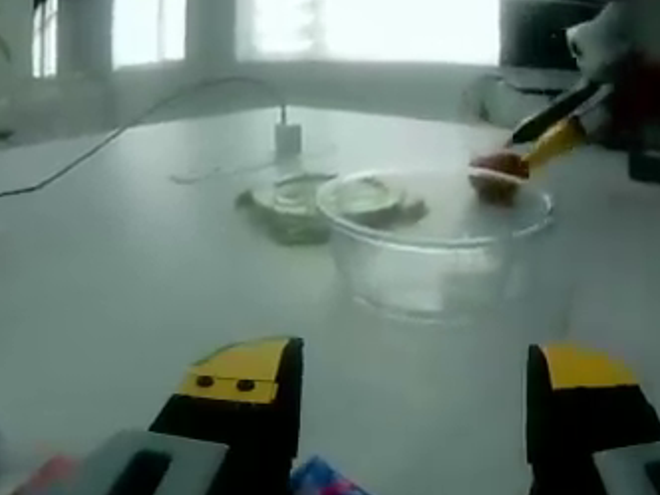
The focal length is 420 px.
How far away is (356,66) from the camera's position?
5.904 ft

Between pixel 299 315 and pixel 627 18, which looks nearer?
pixel 299 315

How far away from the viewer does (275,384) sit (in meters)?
0.094

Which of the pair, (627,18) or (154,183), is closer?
(627,18)

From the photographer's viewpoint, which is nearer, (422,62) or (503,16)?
(503,16)

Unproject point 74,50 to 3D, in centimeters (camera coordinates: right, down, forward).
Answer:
(-342.8, -226.8, 425.7)

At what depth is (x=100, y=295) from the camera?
0.937ft

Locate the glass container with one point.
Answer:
(436,239)

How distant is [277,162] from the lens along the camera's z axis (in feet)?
2.236

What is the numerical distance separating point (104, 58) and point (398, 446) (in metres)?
4.760

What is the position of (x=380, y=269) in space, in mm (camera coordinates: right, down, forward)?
(29, 13, 242)

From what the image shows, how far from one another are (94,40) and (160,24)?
1.725 meters

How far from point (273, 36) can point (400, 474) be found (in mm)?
2298

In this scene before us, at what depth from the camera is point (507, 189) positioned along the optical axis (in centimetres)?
30.0

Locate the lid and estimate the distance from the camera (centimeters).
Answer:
(327, 197), 29.9 centimeters

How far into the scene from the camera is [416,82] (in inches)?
64.39

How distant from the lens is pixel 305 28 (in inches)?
75.71

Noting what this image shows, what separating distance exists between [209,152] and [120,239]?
41.5cm

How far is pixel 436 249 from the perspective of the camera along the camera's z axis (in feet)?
0.715

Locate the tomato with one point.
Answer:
(501,167)
